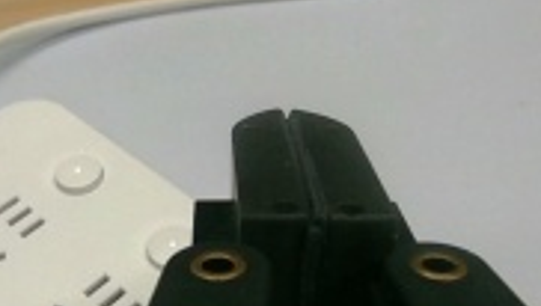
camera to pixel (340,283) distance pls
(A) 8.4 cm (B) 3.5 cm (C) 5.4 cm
A
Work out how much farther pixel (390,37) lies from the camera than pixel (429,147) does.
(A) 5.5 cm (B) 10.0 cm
A
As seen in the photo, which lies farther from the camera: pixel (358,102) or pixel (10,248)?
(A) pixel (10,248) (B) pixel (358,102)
B
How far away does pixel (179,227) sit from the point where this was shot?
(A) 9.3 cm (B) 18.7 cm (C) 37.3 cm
B
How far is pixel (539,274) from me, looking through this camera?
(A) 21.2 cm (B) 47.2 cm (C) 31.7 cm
A
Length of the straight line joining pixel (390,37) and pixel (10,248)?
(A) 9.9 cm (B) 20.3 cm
B
